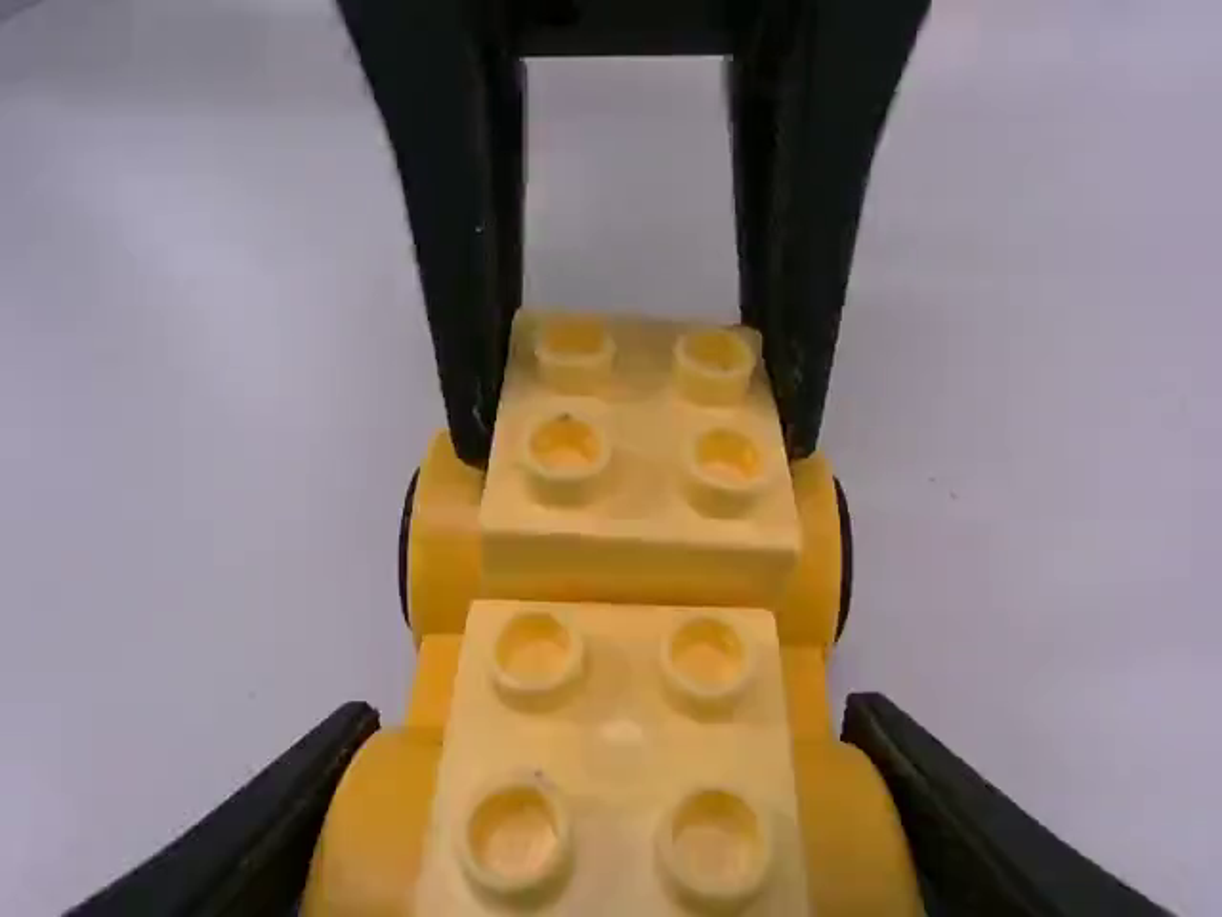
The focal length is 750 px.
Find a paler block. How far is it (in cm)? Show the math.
Position in the image: (617, 768)
Edge pixels: (442, 758), (789, 758)
Span in the image = 789 - 442 = 347 px
True span ≈ 3.1 cm
Distance = focal length * true span / span in the image = 750 * 3.1 / 347 = 6.7 cm
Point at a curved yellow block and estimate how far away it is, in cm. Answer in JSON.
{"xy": [367, 851], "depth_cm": 6.4}
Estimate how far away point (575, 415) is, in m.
0.08
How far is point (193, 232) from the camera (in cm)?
20.1
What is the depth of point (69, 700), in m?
0.11
